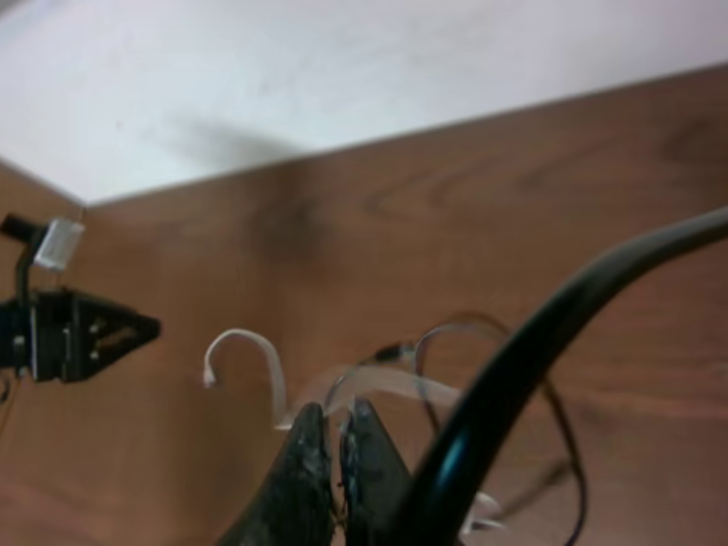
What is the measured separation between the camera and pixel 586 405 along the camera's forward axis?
456 millimetres

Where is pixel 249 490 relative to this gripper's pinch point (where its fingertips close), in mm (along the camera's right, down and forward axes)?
(-129, 225, 483)

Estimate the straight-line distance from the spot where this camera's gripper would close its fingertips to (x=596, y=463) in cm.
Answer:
41.7

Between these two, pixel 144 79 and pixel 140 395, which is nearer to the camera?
pixel 144 79

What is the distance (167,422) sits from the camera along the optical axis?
2.228 ft

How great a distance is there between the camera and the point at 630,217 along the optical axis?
1.645 feet

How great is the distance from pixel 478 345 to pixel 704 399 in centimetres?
19.0

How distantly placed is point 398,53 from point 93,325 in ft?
1.37

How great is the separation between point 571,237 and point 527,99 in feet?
0.60

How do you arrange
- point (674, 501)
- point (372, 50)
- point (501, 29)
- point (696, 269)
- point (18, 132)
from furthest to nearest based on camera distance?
1. point (18, 132)
2. point (372, 50)
3. point (501, 29)
4. point (696, 269)
5. point (674, 501)

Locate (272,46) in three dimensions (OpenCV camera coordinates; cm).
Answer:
(-10.6, -26.0, 55.5)

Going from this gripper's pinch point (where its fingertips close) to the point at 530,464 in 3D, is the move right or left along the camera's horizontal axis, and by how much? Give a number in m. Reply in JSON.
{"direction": "right", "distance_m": 0.157}

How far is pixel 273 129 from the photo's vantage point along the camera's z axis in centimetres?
69.7

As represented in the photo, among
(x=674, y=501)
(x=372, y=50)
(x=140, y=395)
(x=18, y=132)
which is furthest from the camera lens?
(x=18, y=132)

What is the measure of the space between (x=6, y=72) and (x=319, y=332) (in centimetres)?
56.4

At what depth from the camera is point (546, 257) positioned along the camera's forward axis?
525 millimetres

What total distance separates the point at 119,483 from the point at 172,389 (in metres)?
0.15

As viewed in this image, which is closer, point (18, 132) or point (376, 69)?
point (376, 69)

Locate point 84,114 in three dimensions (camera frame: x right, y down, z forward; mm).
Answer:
(-424, -240, 710)

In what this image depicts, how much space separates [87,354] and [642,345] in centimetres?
47.2

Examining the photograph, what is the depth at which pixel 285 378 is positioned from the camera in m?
0.61

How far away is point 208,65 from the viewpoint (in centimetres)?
59.3

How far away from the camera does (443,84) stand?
1.913 feet

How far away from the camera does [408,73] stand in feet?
1.88

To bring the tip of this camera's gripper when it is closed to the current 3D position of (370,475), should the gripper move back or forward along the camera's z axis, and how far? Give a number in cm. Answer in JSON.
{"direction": "back", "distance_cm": 2.3}

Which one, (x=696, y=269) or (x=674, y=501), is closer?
(x=674, y=501)

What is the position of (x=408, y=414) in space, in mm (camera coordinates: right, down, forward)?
(46, 150, 526)
